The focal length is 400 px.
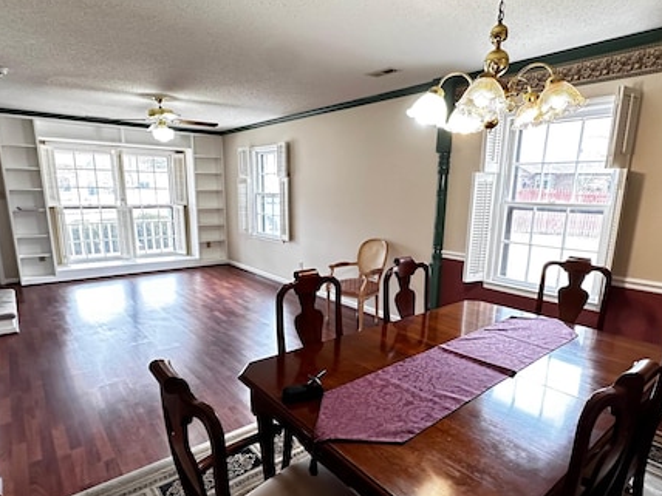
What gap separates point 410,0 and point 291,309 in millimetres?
3361

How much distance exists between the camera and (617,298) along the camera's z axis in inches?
107

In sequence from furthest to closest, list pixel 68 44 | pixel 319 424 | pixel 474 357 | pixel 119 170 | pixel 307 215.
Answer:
pixel 119 170
pixel 307 215
pixel 68 44
pixel 474 357
pixel 319 424

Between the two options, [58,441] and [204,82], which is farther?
[204,82]

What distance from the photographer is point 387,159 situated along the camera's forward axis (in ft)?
13.8

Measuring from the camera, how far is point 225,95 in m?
4.27

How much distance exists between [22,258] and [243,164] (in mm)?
3453

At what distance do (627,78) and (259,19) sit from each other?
2312mm

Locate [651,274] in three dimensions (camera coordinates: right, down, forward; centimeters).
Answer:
(205, 18, 256)

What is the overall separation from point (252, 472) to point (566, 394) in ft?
4.93

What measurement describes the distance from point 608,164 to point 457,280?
1.48m

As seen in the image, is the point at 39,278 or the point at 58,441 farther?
the point at 39,278

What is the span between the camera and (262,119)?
19.1 feet

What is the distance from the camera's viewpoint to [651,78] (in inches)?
99.6

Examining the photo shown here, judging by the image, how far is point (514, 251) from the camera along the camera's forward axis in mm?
3336

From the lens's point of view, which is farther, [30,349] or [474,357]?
[30,349]

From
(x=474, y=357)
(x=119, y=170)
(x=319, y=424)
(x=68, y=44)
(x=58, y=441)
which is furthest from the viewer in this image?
(x=119, y=170)

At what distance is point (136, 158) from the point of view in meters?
6.57

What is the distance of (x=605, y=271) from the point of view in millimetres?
2307

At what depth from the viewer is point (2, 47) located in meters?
2.94

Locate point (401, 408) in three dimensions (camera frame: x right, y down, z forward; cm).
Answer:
(23, 54, 129)

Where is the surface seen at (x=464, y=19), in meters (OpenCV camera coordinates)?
(0.76, -1.28, 2.38)

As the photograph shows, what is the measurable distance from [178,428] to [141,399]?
211 cm
